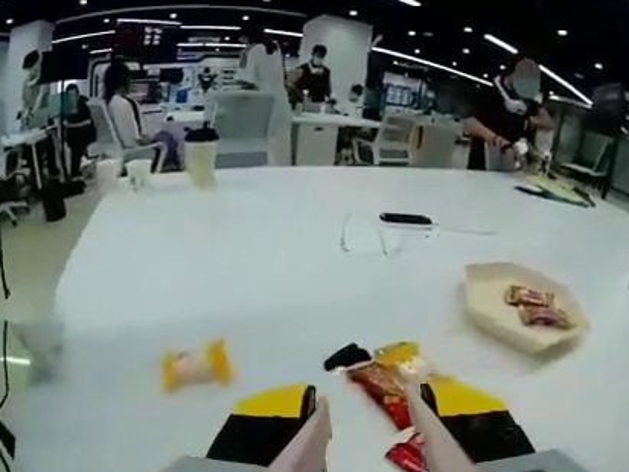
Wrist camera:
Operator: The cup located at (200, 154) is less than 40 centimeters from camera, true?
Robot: No
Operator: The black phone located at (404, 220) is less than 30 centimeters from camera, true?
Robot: No
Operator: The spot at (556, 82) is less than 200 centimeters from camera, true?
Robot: No
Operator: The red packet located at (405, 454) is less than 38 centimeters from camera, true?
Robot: Yes
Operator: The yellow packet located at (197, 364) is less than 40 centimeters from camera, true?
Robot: Yes
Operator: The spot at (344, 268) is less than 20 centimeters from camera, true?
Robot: No
